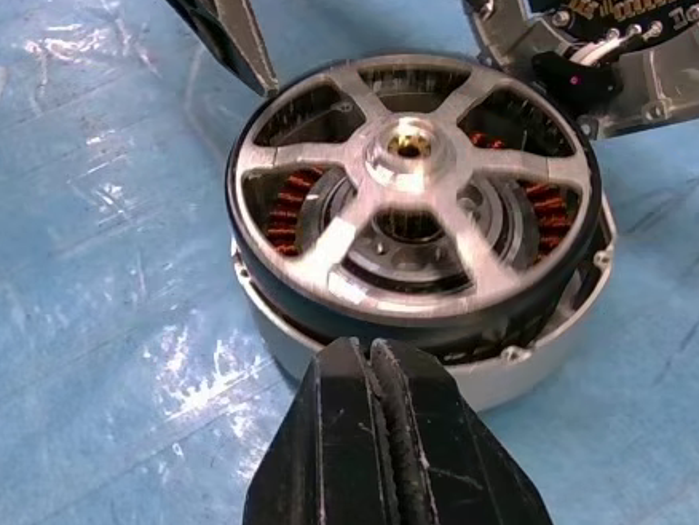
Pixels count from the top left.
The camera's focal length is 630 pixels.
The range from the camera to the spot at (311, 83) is 15.5 centimetres.
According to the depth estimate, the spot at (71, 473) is 15.3 centimetres from the camera.
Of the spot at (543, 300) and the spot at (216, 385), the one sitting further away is the spot at (216, 385).
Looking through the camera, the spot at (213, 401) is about 16.2 centimetres away.
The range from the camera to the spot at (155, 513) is 14.5 centimetres.
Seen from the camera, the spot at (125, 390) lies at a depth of 16.6 centimetres.
